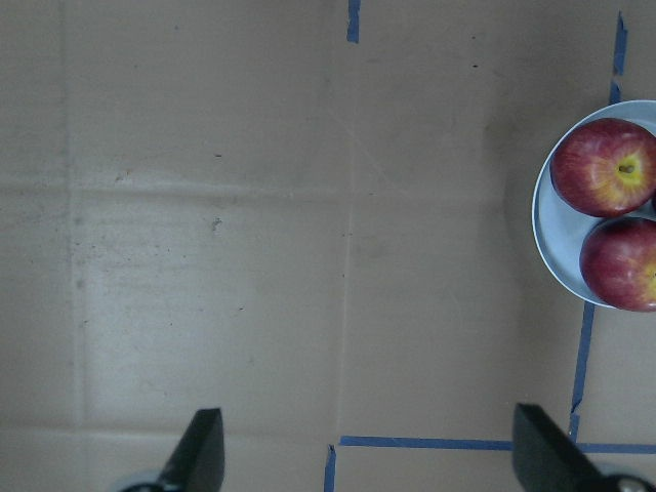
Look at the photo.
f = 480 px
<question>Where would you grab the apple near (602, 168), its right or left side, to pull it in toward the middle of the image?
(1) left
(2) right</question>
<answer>(1) left</answer>
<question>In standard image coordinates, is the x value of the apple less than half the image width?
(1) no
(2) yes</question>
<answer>(1) no</answer>
